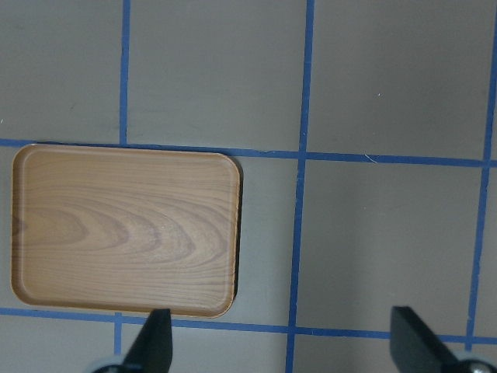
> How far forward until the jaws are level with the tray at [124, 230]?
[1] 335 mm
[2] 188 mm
1
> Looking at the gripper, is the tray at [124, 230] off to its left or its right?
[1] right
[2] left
2
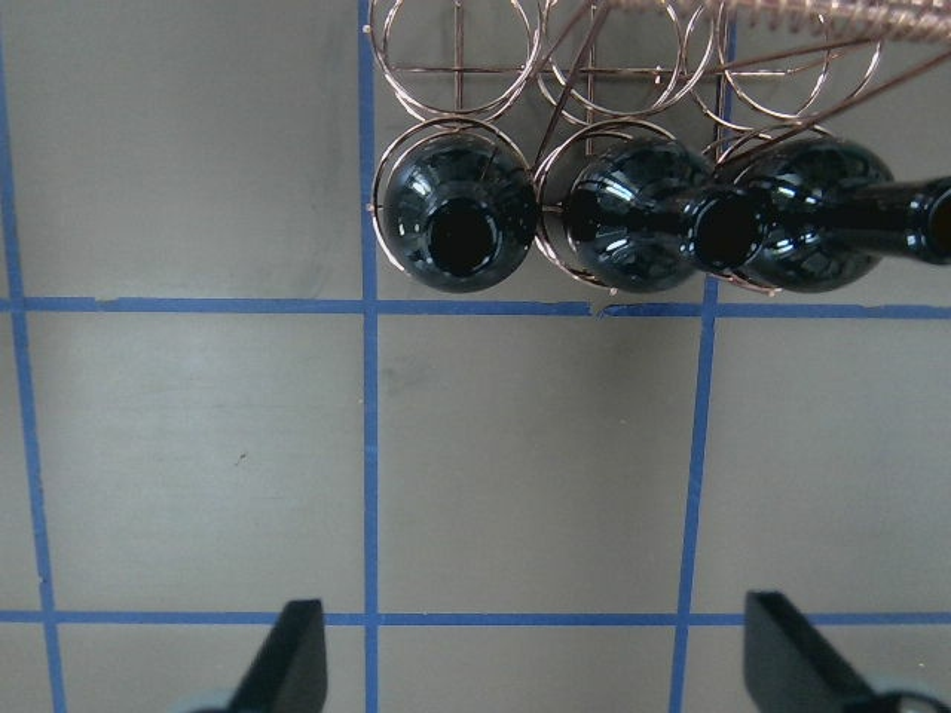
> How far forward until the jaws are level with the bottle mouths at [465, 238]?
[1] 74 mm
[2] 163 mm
1
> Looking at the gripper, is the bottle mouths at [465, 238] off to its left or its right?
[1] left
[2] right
1
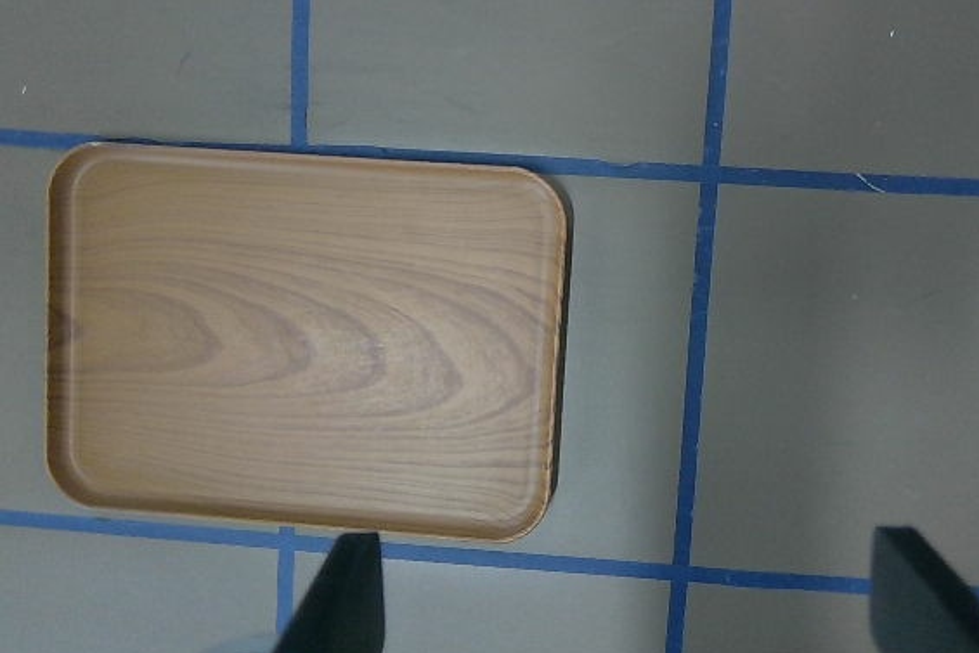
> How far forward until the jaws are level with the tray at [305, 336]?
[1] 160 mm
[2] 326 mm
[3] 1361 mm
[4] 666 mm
2
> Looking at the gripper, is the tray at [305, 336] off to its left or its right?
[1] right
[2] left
2
